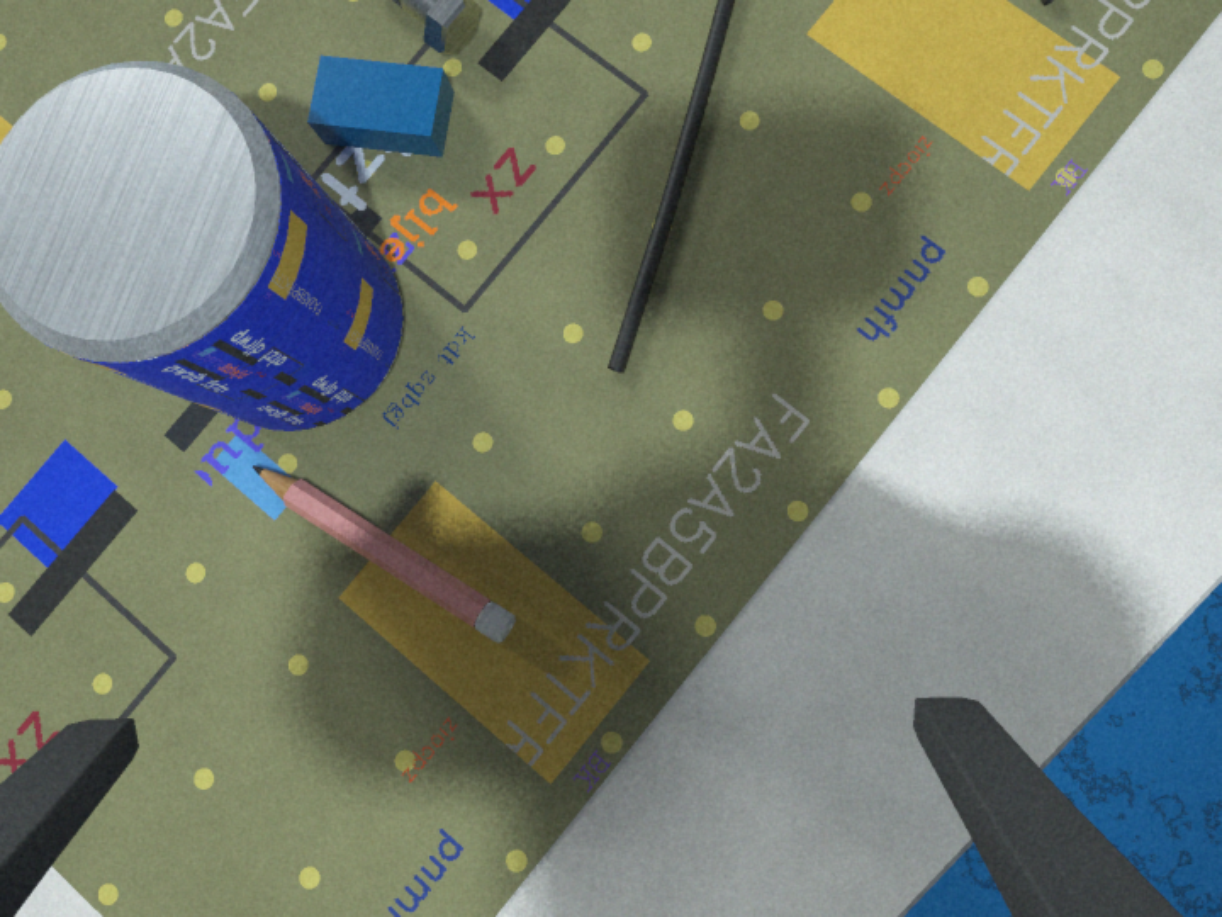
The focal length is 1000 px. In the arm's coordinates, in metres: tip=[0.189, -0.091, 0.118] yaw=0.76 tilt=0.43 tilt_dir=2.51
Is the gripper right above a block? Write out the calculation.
Block: at (381, 106)
Where the gripper would land: (629, 638)
Offset right in the picture ≈ -0.077 m
Offset up in the picture ≈ 0.176 m
Picture right, in the arm's axes = (cos(yaw), sin(yaw)) = (cos(0.76), sin(0.76)) = (0.725, 0.689)
Picture up, in the arm's axes = (-sin(yaw), cos(yaw)) = (-0.689, 0.725)
Move = offset right * picture right + offset up * picture up = -0.077 * (0.725, 0.689) + 0.176 * (-0.689, 0.725) = (-0.177, 0.075) m
Target = tip + move = (0.189, -0.091) + (-0.177, 0.075) = (0.012, -0.016) m
Distance to move = sqrt((-0.177)^2 + 0.075^2) = 0.192 m
Lined up (within 0.02 m)? 0.192 >= 0.02, so no
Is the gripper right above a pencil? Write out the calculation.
Pencil: at (391, 556)
Where the gripper would land: (629, 638)
Offset right in the picture ≈ -0.076 m
Offset up in the picture ≈ 0.028 m
Picture right, in the arm's axes = (cos(yaw), sin(yaw)) = (cos(0.76), sin(0.76)) = (0.725, 0.689)
Picture up, in the arm's axes = (-sin(yaw), cos(yaw)) = (-0.689, 0.725)
Move = offset right * picture right + offset up * picture up = -0.076 * (0.725, 0.689) + 0.028 * (-0.689, 0.725) = (-0.074, -0.032) m
Target = tip + move = (0.189, -0.091) + (-0.074, -0.032) = (0.115, -0.123) m
Distance to move = sqrt((-0.074)^2 + (-0.032)^2) = 0.081 m
Lined up (within 0.02 m)? 0.081 >= 0.02, so no
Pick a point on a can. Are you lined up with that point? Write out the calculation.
Can: at (190, 250)
Where the gripper would land: (629, 638)
Offset right in the picture ≈ -0.093 m
Offset up in the picture ≈ 0.094 m
Picture right, in the arm's axes = (cos(yaw), sin(yaw)) = (cos(0.76), sin(0.76)) = (0.725, 0.689)
Picture up, in the arm's axes = (-sin(yaw), cos(yaw)) = (-0.689, 0.725)
Move = offset right * picture right + offset up * picture up = -0.093 * (0.725, 0.689) + 0.094 * (-0.689, 0.725) = (-0.132, 0.004) m
Target = tip + move = (0.189, -0.091) + (-0.132, 0.004) = (0.057, -0.087) m
Distance to move = sqrt((-0.132)^2 + 0.004^2) = 0.132 m
Lined up (within 0.02 m)? 0.132 >= 0.02, so no
